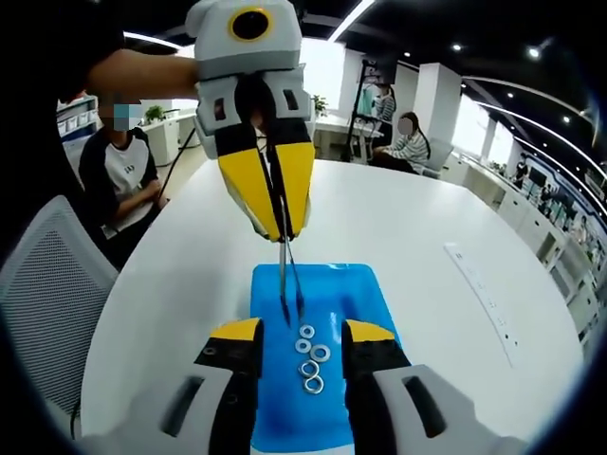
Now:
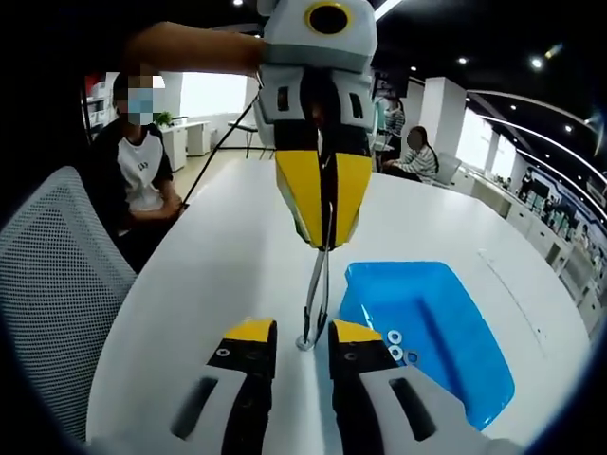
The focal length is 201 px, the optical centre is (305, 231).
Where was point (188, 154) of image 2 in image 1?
[180, 147]
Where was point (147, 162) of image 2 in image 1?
[133, 165]
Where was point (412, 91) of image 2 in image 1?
[404, 77]
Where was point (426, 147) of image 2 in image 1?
[418, 133]
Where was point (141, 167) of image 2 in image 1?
[128, 170]
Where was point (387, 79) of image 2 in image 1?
[375, 65]
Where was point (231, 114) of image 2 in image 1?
hidden
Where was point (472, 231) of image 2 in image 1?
[444, 224]
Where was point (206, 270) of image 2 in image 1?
[168, 267]
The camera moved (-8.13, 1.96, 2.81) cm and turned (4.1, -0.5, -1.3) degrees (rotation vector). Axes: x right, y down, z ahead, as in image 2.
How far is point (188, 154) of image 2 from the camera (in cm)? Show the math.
In image 1: (180, 147)
Lens distortion: too large to triangulate
Estimated depth ≈ 337.8 cm
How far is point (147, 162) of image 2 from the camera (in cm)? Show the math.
In image 1: (133, 165)
Lens distortion: too large to triangulate
Estimated depth ≈ 55.1 cm
